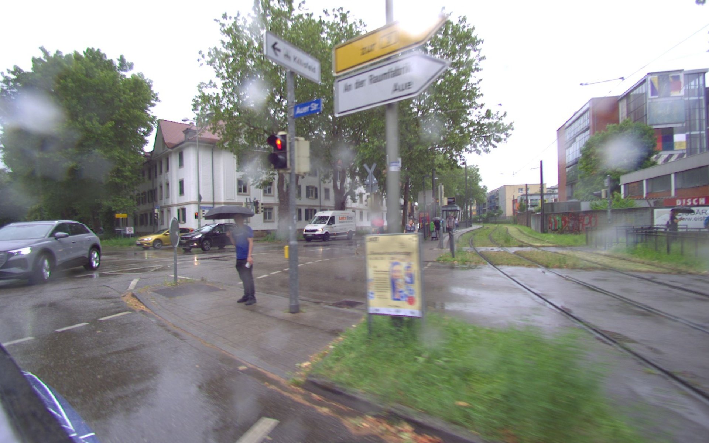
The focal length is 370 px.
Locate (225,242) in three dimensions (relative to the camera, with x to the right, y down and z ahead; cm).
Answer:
(-227, 39, 677)

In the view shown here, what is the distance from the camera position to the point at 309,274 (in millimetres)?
9973

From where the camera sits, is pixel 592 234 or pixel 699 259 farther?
pixel 592 234

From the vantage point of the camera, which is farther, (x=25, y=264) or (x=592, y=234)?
(x=592, y=234)

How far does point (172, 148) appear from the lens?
40032mm

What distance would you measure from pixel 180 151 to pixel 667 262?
134ft

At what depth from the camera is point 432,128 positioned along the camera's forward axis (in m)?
3.90

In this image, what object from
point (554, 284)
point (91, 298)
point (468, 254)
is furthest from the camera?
point (468, 254)

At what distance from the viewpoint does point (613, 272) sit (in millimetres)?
10247

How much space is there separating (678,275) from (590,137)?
1674 inches

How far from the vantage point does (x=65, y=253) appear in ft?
34.7

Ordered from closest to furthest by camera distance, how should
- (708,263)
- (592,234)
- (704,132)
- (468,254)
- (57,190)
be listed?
(708,263), (468,254), (592,234), (704,132), (57,190)

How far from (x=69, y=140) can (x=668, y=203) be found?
47.0 meters

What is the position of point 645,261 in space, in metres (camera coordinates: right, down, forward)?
(9.70, 1.31, 12.04)

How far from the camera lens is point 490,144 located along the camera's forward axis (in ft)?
82.3

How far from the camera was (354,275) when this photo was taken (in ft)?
31.9

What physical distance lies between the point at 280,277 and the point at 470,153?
19.7 meters

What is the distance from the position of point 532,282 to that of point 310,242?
2312 centimetres

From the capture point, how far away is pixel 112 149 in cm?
3672

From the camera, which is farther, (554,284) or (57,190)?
(57,190)

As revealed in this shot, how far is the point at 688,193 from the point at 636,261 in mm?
17613

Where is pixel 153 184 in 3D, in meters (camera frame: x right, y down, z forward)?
(-25.46, -4.60, 47.99)

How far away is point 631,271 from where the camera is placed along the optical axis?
9.99 meters
